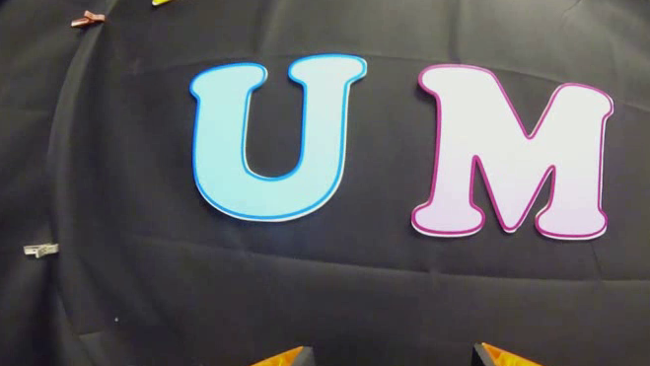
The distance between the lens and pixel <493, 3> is 46.4 centimetres.
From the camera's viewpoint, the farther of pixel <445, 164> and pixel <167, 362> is pixel <167, 362>.
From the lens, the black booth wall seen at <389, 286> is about 49.4 centimetres away.
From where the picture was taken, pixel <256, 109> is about 55.1 centimetres away.
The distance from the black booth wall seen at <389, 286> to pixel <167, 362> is 60.5 centimetres.
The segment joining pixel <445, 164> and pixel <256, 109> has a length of 33.7 centimetres.
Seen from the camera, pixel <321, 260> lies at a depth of 52.0 centimetres.
